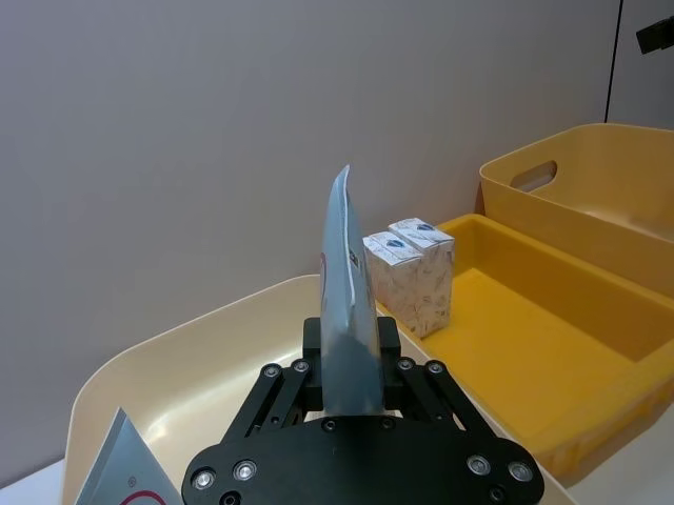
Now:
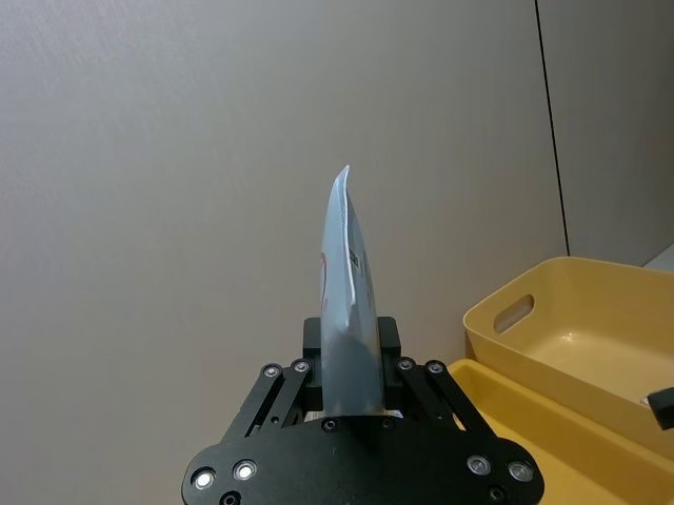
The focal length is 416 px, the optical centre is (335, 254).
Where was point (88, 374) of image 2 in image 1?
[56, 136]
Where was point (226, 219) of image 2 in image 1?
out of view
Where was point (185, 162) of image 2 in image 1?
out of view
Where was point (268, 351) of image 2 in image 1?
[263, 157]
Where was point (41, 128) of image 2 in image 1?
out of view
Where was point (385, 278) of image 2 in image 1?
[403, 101]
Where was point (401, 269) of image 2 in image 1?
[422, 95]
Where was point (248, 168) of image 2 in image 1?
out of view
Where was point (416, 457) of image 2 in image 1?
on the gripper
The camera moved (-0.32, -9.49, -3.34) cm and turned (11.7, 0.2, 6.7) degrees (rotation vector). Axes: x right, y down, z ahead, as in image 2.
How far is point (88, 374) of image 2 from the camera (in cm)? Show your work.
In image 1: (56, 136)
Lens distortion: small
Without the rotation = (56, 136) rotated by (-11.7, -0.2, -6.7) degrees = (55, 256)
Disparity in y = 256 - 374 = -118 px
Pixels from centre = 256 - 254 = 2 px
Depth = (focal length · move down - pixels from centre · move ahead) / disparity = (416 · (-9.49) - 2 · (-3.34)) / (-118) = (-3947.84 - (-6.68)) / (-118) = -3941.16 / (-118) = 33.4 cm
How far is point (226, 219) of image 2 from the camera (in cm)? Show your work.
In image 1: out of view, so can't triangulate
Depth ≈ 35.6 cm
